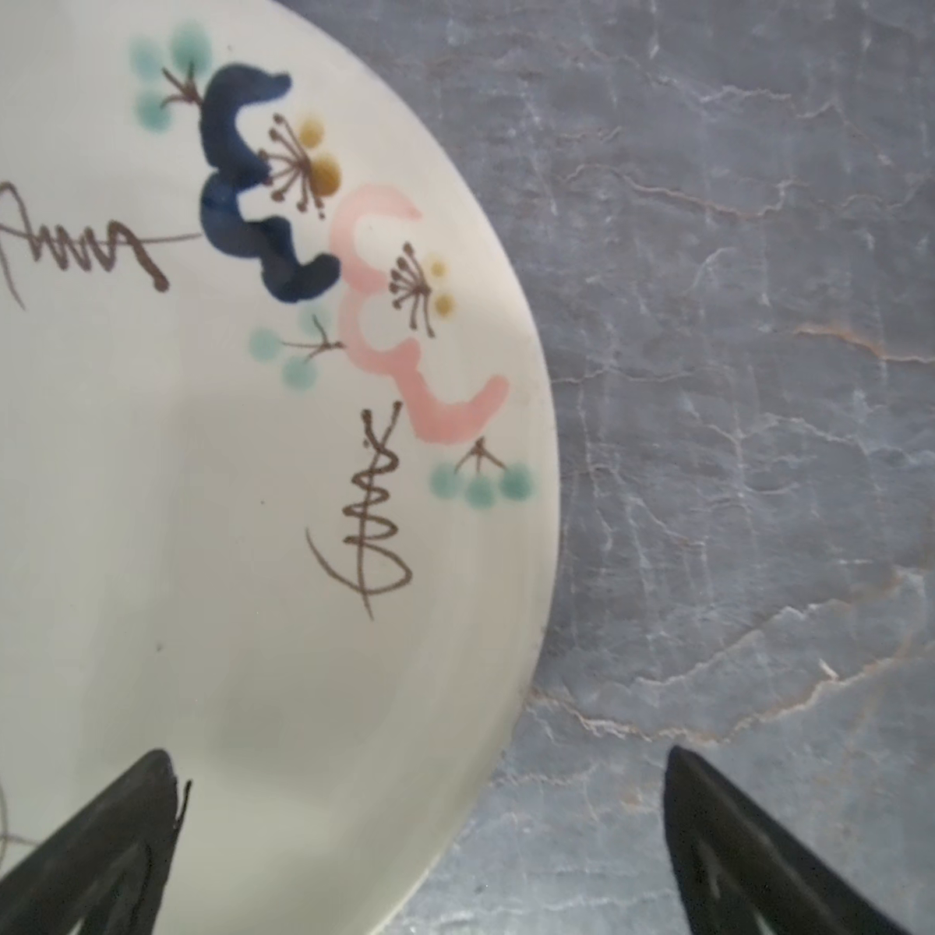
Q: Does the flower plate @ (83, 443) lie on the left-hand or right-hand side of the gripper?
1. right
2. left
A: 2.
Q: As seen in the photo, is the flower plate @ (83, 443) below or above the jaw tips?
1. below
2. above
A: 2.
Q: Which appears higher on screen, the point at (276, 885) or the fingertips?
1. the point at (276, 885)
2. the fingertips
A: 2.
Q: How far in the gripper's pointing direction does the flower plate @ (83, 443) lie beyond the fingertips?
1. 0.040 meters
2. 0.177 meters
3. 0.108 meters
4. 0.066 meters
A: 1.
